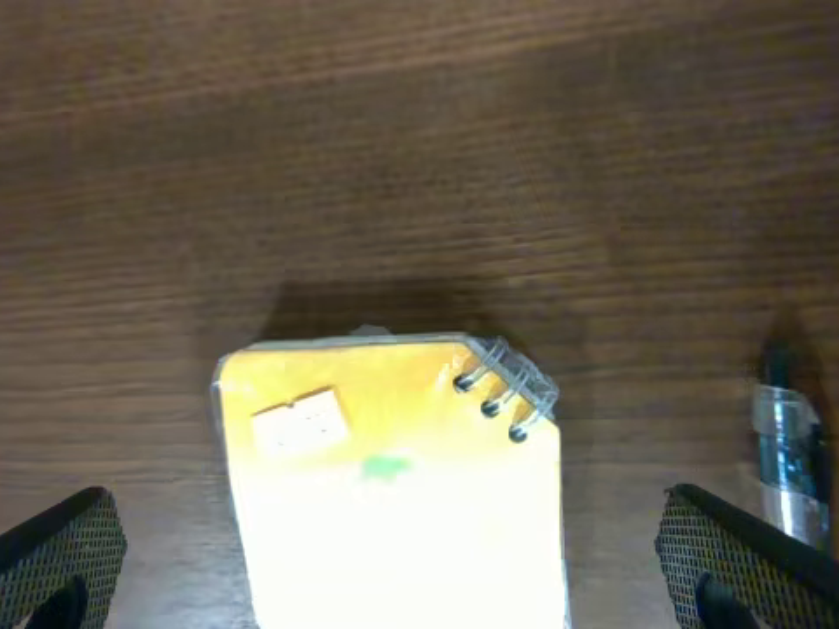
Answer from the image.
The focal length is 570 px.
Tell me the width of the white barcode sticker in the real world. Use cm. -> Approximately 1.2 cm.
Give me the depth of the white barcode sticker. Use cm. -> Approximately 13.6 cm.
